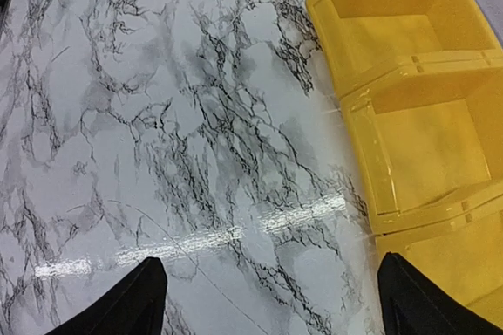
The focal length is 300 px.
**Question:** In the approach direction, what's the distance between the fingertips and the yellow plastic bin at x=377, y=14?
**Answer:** Counting only the direction the gripper points, the yellow plastic bin at x=377, y=14 is ahead of the jaw tips by 11.2 inches.

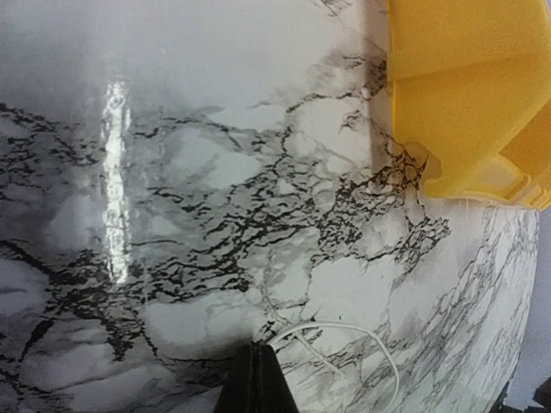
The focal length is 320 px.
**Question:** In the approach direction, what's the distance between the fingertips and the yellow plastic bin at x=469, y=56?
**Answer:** Counting only the direction the gripper points, the yellow plastic bin at x=469, y=56 is ahead of the jaw tips by 1.7 inches.

